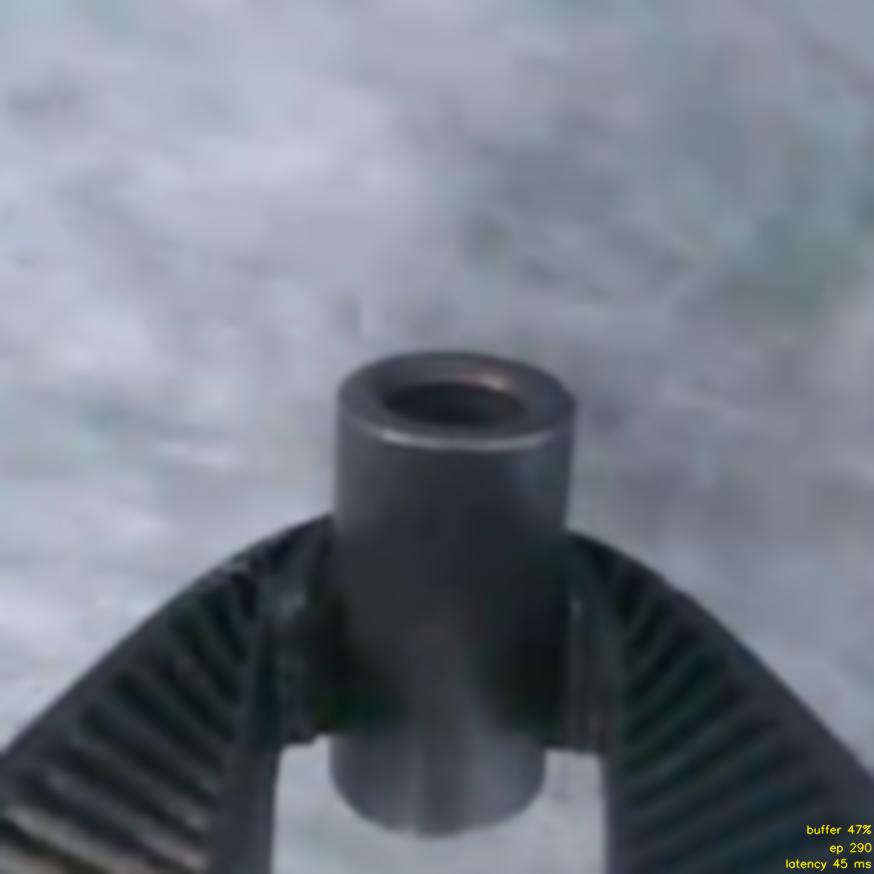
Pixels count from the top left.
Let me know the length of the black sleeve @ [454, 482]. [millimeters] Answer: 39 mm.
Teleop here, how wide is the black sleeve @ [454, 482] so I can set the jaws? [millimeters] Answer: 19 mm.
